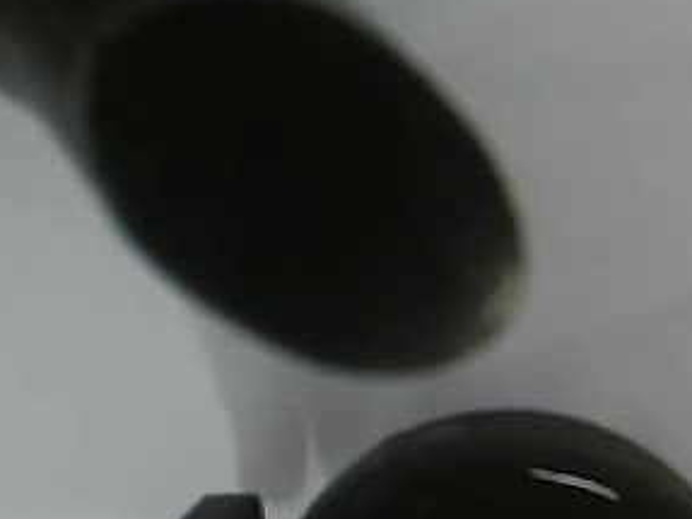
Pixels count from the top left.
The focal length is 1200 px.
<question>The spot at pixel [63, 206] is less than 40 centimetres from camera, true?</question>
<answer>yep</answer>
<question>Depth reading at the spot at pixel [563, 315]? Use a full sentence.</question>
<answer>The depth of the spot at pixel [563, 315] is 14.4 centimetres.</answer>
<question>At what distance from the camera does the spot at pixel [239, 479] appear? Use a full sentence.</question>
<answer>From the look of it, the spot at pixel [239, 479] is 14.9 centimetres from the camera.</answer>
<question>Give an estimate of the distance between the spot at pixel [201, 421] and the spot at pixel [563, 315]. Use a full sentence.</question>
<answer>In the real scene, the spot at pixel [201, 421] and the spot at pixel [563, 315] are separated by 4.5 centimetres, point to point.</answer>
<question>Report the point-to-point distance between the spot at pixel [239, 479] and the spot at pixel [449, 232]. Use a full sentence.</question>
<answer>A string stretched from the spot at pixel [239, 479] to the spot at pixel [449, 232] would measure 4.0 centimetres.</answer>
